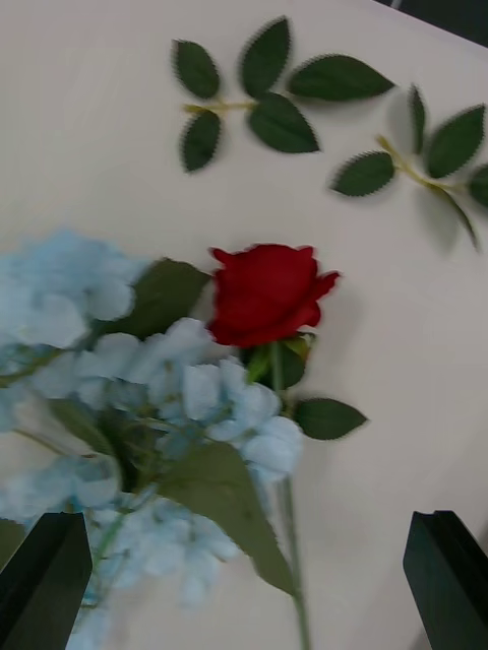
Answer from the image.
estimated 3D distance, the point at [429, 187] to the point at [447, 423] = 17.5 cm
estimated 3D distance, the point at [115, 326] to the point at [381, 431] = 21.2 cm
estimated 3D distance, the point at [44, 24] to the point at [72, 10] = 2.4 cm
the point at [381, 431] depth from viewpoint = 30.3 cm
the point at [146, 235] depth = 30.1 cm
